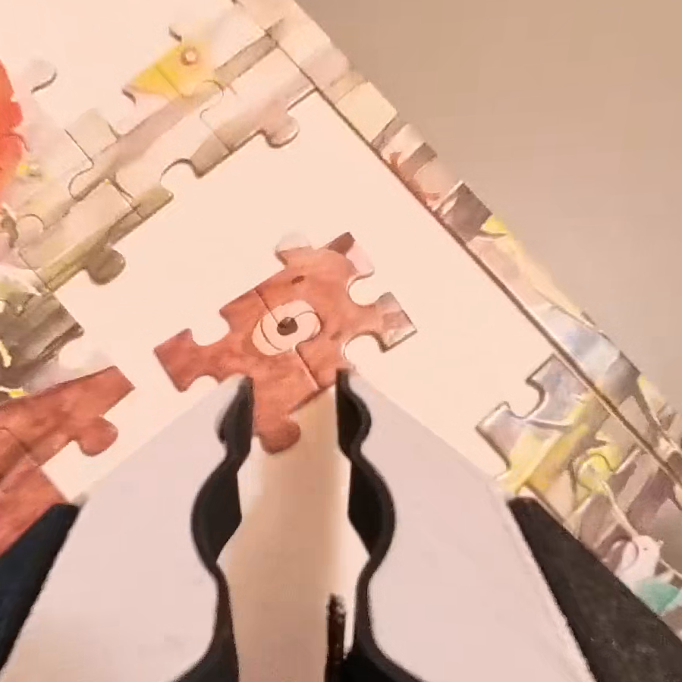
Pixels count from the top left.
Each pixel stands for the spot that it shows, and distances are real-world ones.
How far would I have to move to get from pixel (66, 196) to pixel (121, 623) in a straight line? Somewhere around 5.3 inches.
By what amount is pixel (66, 196) deeper than pixel (121, 623)? Around 4.0 inches, I think.
Say the depth of pixel (284, 281). Estimated at 6.7 inches.
For this image, determine the depth of pixel (61, 269). About 6.4 inches.
What's the distance to pixel (282, 318) from the camera position? 6.6 inches from the camera.
